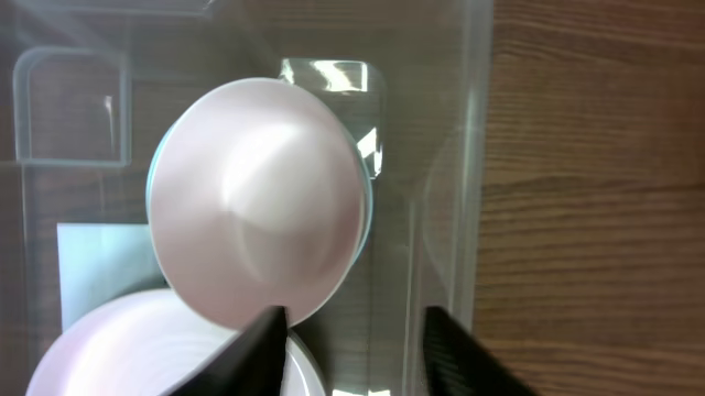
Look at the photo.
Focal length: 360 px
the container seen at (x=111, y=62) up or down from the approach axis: Up.
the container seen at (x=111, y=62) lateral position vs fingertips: 6 in left.
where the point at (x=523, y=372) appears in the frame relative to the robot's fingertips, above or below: Below.
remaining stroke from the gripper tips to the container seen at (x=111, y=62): 7 in.
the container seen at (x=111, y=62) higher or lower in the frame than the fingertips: Higher.
